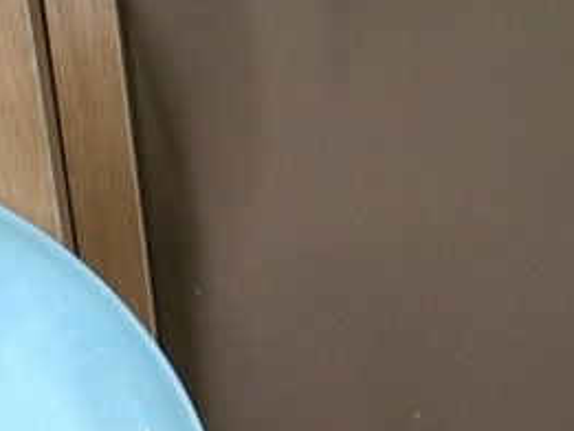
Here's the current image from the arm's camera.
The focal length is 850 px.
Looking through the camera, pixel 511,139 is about thirty-six centimetres away.
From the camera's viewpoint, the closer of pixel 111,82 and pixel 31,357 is pixel 31,357.
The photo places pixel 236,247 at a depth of thirty-six centimetres.
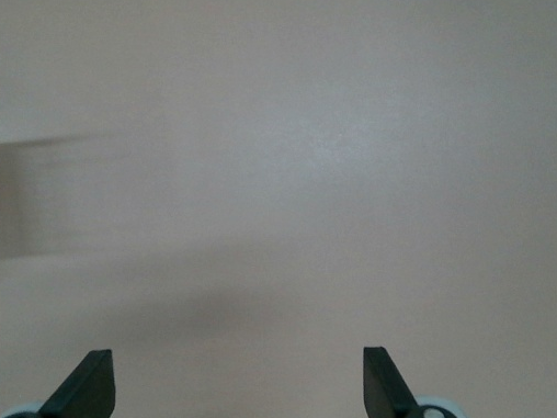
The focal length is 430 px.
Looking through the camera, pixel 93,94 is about sixty-two centimetres away.
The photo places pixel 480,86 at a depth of sixty-three centimetres.
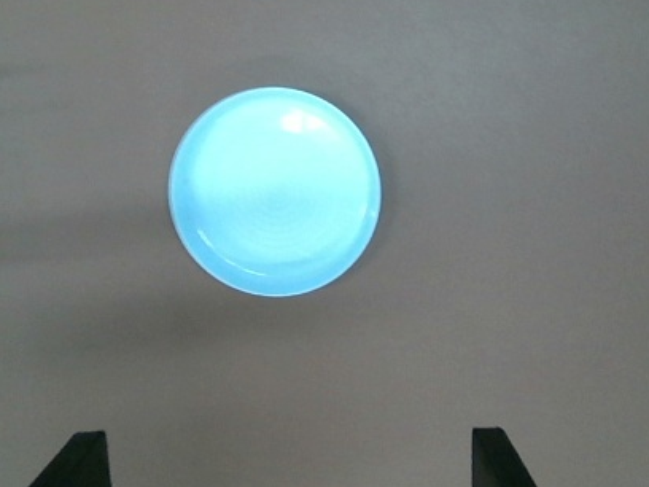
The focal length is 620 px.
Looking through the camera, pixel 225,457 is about sixty-one centimetres away.
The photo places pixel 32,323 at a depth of fifty-eight centimetres.
